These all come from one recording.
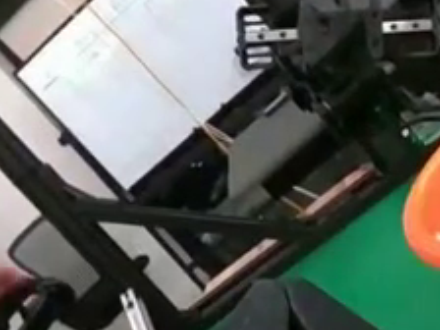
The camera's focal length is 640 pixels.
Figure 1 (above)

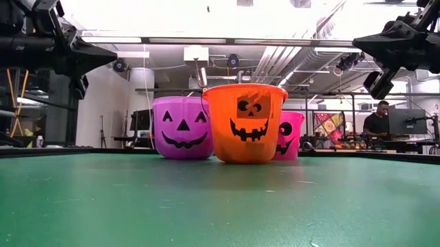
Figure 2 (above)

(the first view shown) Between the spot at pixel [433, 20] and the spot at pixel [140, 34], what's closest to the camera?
Comparing how far the spot at pixel [433, 20] and the spot at pixel [140, 34] are from the camera, the nearer is the spot at pixel [433, 20].
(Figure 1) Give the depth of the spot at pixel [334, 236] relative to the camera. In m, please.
By my estimate, the spot at pixel [334, 236] is 0.76m from the camera.
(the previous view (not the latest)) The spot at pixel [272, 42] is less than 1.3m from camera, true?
yes
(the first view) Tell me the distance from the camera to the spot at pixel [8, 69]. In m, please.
The distance from the camera to the spot at pixel [8, 69] comes out to 3.40m.
